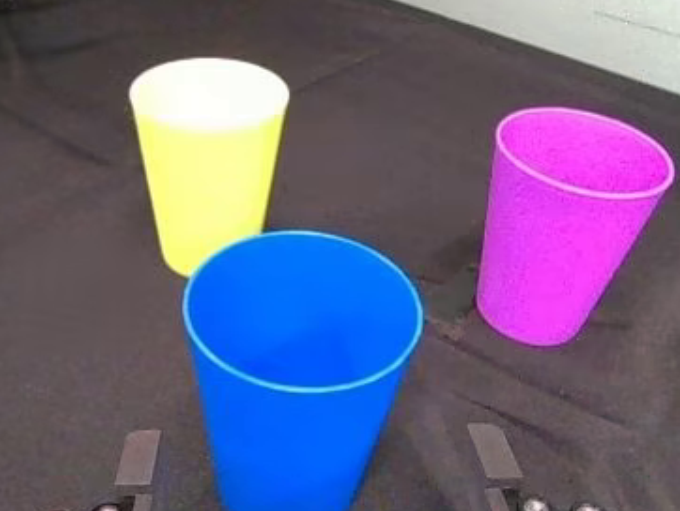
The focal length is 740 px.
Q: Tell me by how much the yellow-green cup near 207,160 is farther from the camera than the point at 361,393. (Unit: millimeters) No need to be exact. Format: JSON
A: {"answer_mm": 99}
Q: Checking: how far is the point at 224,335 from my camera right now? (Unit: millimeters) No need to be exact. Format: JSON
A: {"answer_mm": 224}
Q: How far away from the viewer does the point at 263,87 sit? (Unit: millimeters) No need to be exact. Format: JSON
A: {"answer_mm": 309}
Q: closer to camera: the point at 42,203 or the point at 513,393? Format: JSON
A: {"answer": "point at 513,393"}
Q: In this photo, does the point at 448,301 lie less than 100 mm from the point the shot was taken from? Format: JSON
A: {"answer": false}
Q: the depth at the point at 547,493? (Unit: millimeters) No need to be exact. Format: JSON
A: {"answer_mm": 259}
